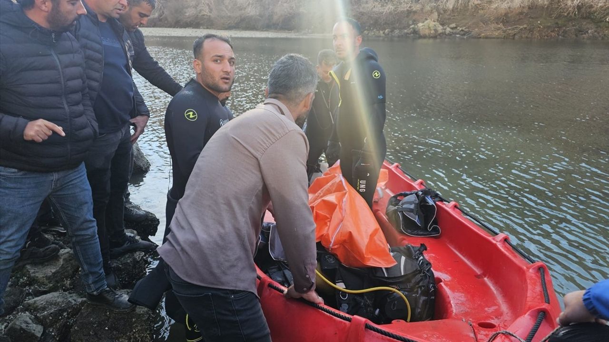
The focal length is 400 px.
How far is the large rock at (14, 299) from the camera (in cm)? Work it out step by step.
Edges: (12, 286), (6, 315)
True span ≈ 25.5 cm
Apparent span = √((12 - 6)² + (315 - 286)²) = 30 px
Depth = focal length · true span / apparent span = 400 · 25.5 / 30 = 340.0 cm
